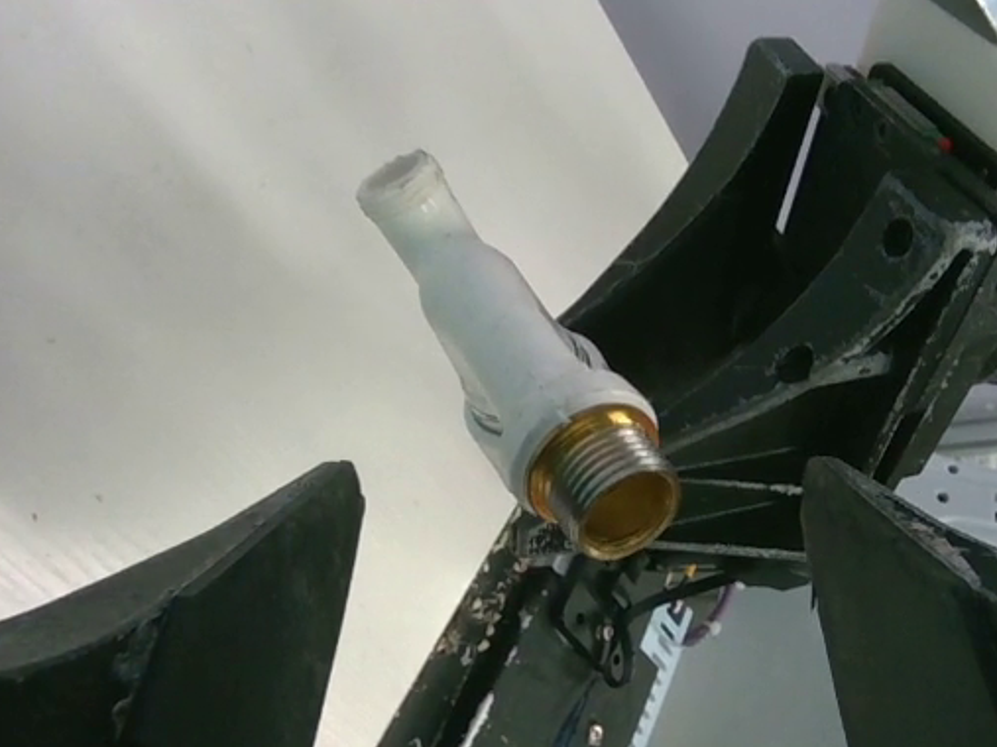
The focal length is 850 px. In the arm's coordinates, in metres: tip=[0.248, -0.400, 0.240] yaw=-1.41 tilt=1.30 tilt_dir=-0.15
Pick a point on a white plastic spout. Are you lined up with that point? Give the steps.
White plastic spout: at (561, 423)
Spot straight below the gripper: (579, 474)
Gap right in the picture ≈ -0.014 m
Gap up in the picture ≈ 0.006 m
Picture right, in the arm's axes = (cos(yaw), sin(yaw)) = (cos(-1.41), sin(-1.41)) = (0.160, -0.987)
Picture up, in the arm's axes = (-sin(yaw), cos(yaw)) = (0.987, 0.160)
Move = gap right × picture right + gap up × picture up = -0.014 × (0.160, -0.987) + 0.006 × (0.987, 0.160) = (0.004, 0.015) m
New position = tip + move = (0.248, -0.400) + (0.004, 0.015) = (0.252, -0.385) m
Length of the move = √(0.004² + 0.015²) = 0.016 m
Lined up (within 0.02 m)? 0.016 < 0.02, so yes
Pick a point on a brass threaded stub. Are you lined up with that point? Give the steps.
Brass threaded stub: at (602, 482)
Spot straight below the gripper: (579, 474)
Gap right in the picture ≈ -0.013 m (measured parallel to the ground, though from here the point appears right of the landing spot)
Gap up in the picture ≈ -0.004 m
Picture right, in the arm's axes = (cos(yaw), sin(yaw)) = (cos(-1.41), sin(-1.41)) = (0.160, -0.987)
Picture up, in the arm's axes = (-sin(yaw), cos(yaw)) = (0.987, 0.160)
Move = gap right × picture right + gap up × picture up = -0.013 × (0.160, -0.987) + (-0.004) × (0.987, 0.160) = (-0.006, 0.012) m
New position = tip + move = (0.248, -0.400) + (-0.006, 0.012) = (0.242, -0.388) m
Length of the move = √((-0.006)² + 0.012²) = 0.013 m
Lined up (within 0.02 m)? 0.013 < 0.02, so yes
